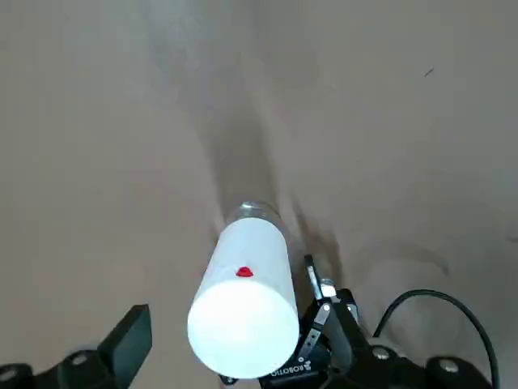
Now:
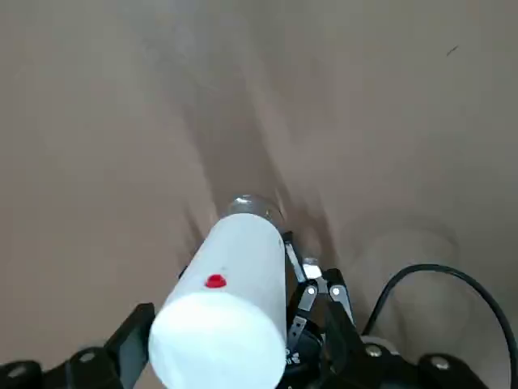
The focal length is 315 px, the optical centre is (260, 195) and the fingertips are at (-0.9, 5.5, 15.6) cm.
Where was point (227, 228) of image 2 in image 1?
[238, 230]
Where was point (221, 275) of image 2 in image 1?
[247, 267]
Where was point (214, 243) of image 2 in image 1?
[230, 243]
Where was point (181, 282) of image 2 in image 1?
[210, 274]
